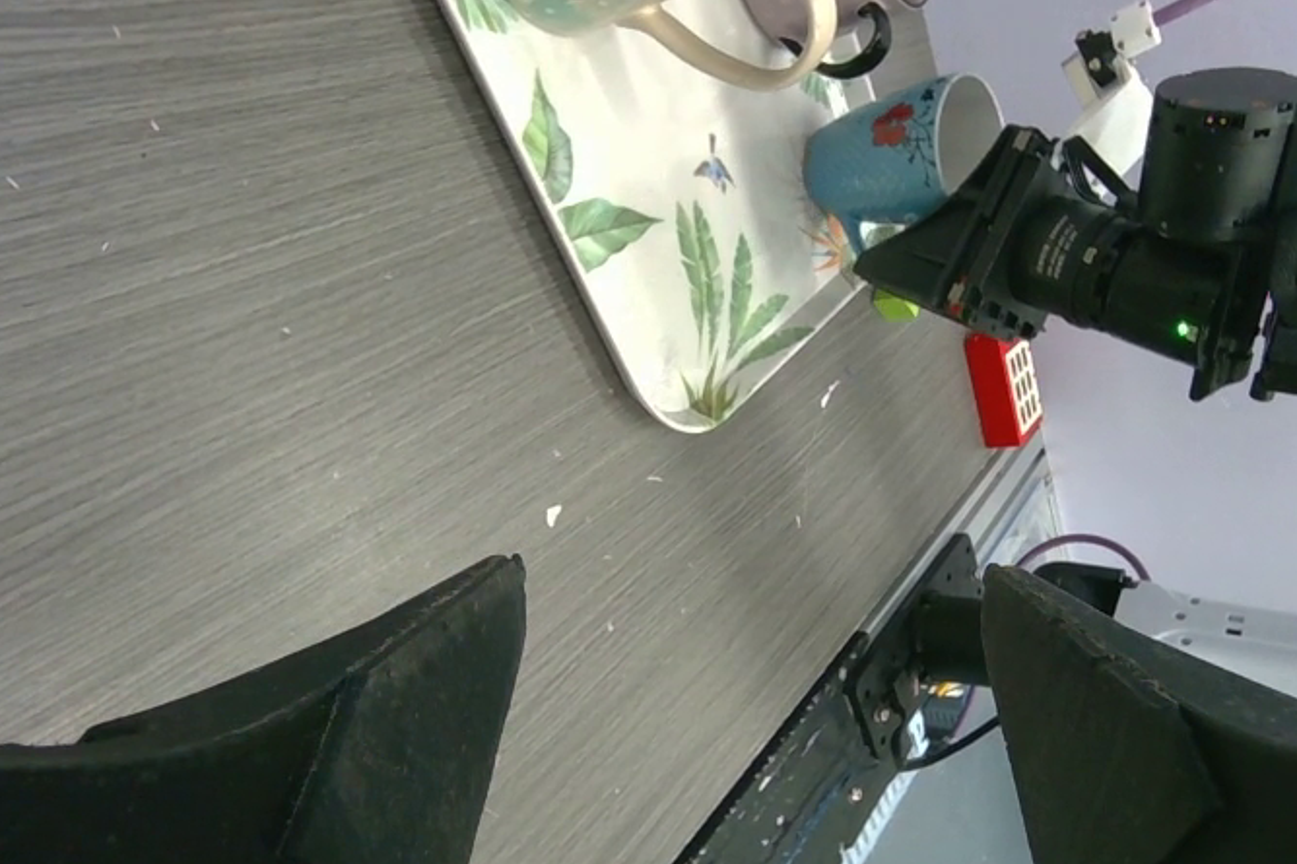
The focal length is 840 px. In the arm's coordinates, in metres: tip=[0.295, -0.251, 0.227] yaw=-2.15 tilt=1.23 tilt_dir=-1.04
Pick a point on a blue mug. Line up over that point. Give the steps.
Blue mug: pixel (894, 156)
Going straight down, the gripper lands at: (268, 571)
Error right in the image ≈ 0.272 m
Error up in the image ≈ 0.229 m
Image right, in the arm's axes = (cos(yaw), sin(yaw)) = (cos(-2.15), sin(-2.15)) = (-0.547, -0.837)
Image up, in the arm's axes = (-sin(yaw), cos(yaw)) = (0.837, -0.547)
Move = error right × image right + error up × image up = 0.272 × (-0.547, -0.837) + 0.229 × (0.837, -0.547) = (0.043, -0.353) m
New position = tip + move = (0.295, -0.251) + (0.043, -0.353) = (0.338, -0.604) m
Distance to move = √(0.043² + (-0.353)²) = 0.356 m
Lined up to begin with (within 0.02 m)? 0.356 ≥ 0.02, so no
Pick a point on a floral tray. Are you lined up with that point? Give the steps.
Floral tray: pixel (659, 152)
Going straight down, the gripper lands at: (268, 571)
Error right in the image ≈ 0.163 m
Error up in the image ≈ 0.211 m
Image right, in the arm's axes = (cos(yaw), sin(yaw)) = (cos(-2.15), sin(-2.15)) = (-0.547, -0.837)
Image up, in the arm's axes = (-sin(yaw), cos(yaw)) = (0.837, -0.547)
Move = error right × image right + error up × image up = 0.163 × (-0.547, -0.837) + 0.211 × (0.837, -0.547) = (0.087, -0.252) m
New position = tip + move = (0.295, -0.251) + (0.087, -0.252) = (0.382, -0.503) m
Distance to move = √(0.087² + (-0.252)²) = 0.267 m
Lined up (within 0.02 m)? 0.267 ≥ 0.02, so no
